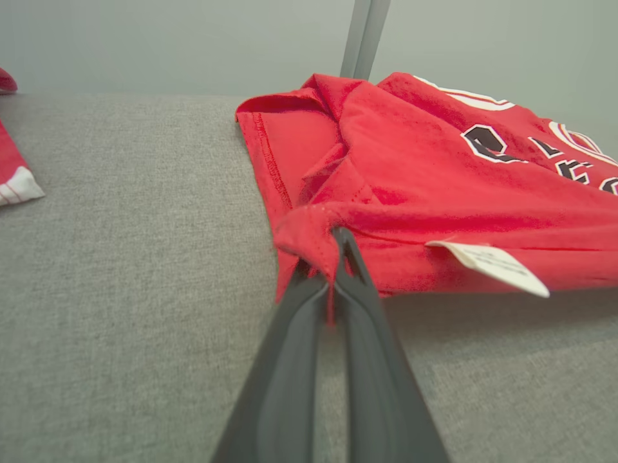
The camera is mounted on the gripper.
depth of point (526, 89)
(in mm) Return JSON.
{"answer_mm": 724}
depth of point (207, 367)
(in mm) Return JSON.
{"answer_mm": 125}
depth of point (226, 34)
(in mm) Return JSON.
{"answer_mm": 505}
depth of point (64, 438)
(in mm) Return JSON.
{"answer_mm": 103}
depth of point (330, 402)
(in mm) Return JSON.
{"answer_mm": 123}
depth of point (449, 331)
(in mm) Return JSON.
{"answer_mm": 152}
